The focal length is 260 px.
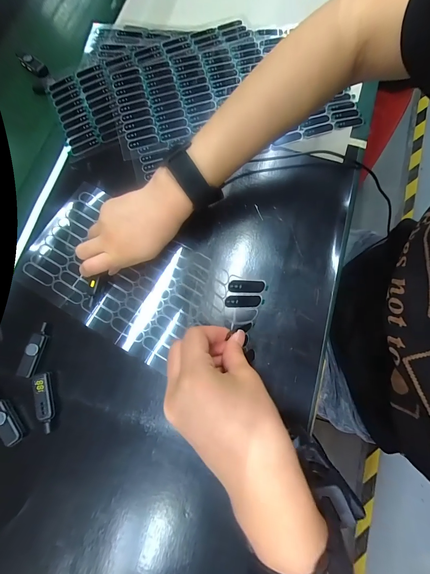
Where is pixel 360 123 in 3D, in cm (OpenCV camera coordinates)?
(18.9, -21.1, 33.6)

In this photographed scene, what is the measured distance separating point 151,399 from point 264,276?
0.18 metres

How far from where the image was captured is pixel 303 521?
137mm

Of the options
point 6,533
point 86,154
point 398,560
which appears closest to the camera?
point 6,533

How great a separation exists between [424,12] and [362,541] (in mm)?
1249

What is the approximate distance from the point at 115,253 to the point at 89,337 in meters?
0.10

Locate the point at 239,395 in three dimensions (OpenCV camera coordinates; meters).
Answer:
(0.014, 0.063, 0.151)

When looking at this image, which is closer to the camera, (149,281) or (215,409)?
(215,409)

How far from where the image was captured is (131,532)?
243mm

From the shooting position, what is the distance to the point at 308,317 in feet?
0.93

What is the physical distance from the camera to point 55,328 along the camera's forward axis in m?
0.28

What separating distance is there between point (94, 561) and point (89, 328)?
0.696ft

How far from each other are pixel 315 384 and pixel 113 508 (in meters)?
0.23

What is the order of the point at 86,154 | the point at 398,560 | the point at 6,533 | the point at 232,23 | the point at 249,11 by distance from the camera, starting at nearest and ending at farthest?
the point at 6,533 → the point at 86,154 → the point at 232,23 → the point at 249,11 → the point at 398,560

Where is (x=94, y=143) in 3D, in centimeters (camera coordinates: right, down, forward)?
(-15.6, -18.6, 33.7)

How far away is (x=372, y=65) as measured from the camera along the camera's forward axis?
20.4 cm

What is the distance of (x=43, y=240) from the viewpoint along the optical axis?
0.30 metres

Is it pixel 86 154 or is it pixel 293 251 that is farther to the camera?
pixel 86 154

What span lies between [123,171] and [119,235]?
4.92 inches

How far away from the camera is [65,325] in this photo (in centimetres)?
28.3

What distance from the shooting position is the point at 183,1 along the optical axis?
0.46m

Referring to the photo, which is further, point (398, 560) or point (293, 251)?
point (398, 560)

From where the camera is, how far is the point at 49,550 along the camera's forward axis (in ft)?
0.79
